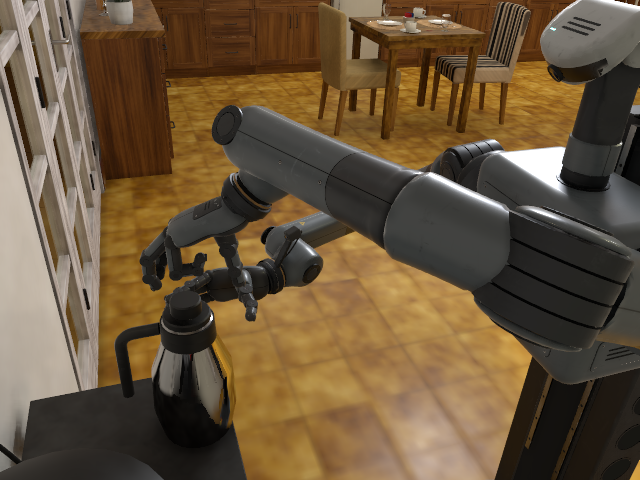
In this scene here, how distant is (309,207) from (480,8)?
14.080 ft

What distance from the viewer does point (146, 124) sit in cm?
345.3

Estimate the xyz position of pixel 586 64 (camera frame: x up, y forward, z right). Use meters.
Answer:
(0.197, 0.625, 0.300)

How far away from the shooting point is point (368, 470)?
1.773 meters

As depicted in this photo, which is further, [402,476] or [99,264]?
[99,264]

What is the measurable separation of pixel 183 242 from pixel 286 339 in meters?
1.679

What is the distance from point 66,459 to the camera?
0.478 metres

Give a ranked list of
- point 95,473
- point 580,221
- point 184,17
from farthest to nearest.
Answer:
point 184,17
point 95,473
point 580,221

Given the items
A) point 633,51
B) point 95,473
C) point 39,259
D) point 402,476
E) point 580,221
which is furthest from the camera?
point 402,476

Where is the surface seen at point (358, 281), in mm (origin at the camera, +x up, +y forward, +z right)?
(-200, 2675, 185)

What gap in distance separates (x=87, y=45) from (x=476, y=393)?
273.9 cm

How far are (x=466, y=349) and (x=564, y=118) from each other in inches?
137.24

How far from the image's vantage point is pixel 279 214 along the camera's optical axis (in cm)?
323.2

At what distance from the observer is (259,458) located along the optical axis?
179.7 centimetres

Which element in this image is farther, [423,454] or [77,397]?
[423,454]

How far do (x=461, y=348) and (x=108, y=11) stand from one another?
9.001 ft

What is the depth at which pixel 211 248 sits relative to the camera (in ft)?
9.468

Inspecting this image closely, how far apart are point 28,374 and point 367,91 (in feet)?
16.086

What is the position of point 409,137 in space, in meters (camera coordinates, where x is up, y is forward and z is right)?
(0.815, 4.417, 0.712)

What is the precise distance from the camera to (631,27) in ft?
1.944

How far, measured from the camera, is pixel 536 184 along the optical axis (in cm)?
75.5

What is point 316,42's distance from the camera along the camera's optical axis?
5.920 metres
